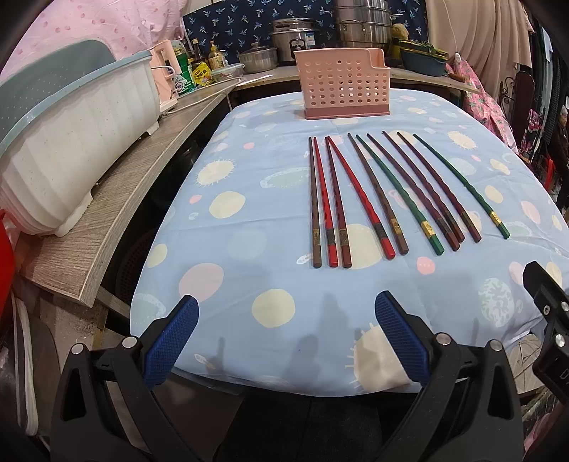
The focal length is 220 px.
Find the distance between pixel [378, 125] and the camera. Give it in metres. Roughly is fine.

0.35 metres, roughly.

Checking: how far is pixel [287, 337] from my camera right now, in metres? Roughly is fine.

I'd estimate 0.16 metres.

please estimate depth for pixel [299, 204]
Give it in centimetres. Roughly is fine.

It's 25 centimetres away.

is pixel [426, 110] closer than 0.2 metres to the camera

No.

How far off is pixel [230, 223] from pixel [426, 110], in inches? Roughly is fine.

Somewhere around 20 inches.

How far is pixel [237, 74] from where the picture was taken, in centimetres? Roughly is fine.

75 centimetres from the camera.

